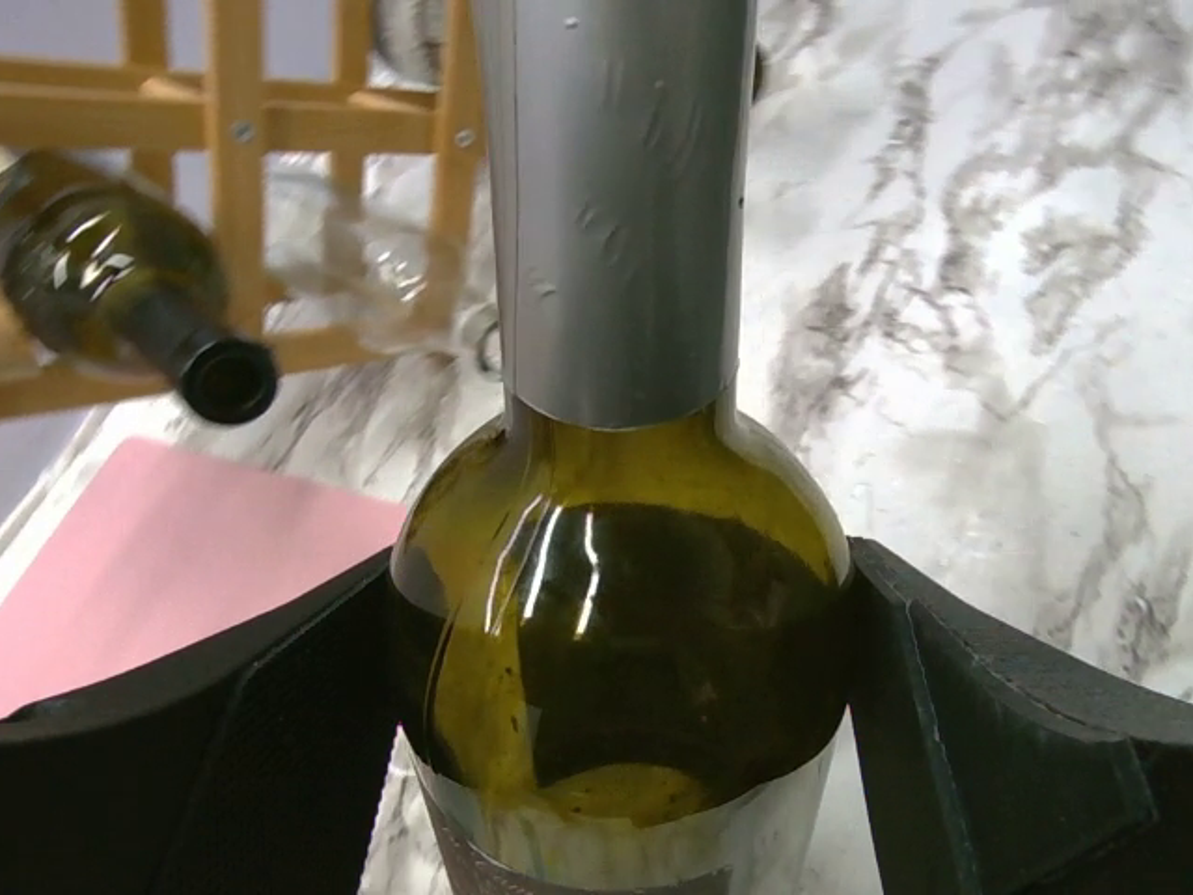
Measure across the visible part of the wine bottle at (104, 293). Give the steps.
True size ≈ 6.8 cm
Endpoints: (71, 360), (154, 195)
Size in pixels = √((154 − 71)² + (360 − 195)²) = 185 px
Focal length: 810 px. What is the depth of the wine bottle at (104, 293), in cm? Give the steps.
Depth = focal length × true size ÷ size in pixels = 810 × 6.8 ÷ 185 = 29.8 cm
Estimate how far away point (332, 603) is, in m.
0.107
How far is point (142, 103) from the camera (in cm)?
30.5
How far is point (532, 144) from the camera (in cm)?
8.0
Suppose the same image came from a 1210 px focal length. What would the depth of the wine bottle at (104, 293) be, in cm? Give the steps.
Depth = focal length × true size ÷ size in pixels = 1210 × 6.8 ÷ 185 = 44.5 cm
